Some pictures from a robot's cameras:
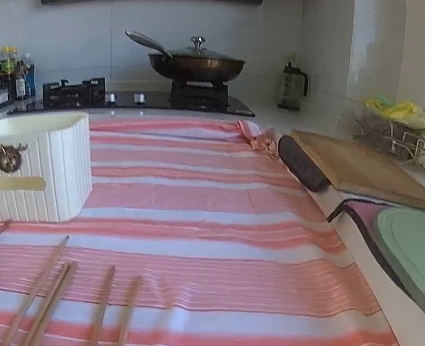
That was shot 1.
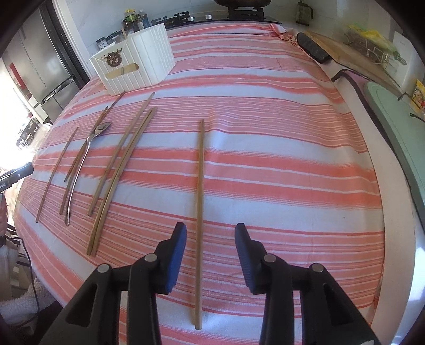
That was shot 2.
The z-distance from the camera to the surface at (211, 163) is 0.17 meters.
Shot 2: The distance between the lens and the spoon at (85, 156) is 0.22 meters.
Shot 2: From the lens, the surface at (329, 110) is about 0.18 meters away.
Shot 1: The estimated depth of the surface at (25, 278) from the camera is 0.27 meters.
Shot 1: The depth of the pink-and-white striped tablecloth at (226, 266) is 0.33 meters.
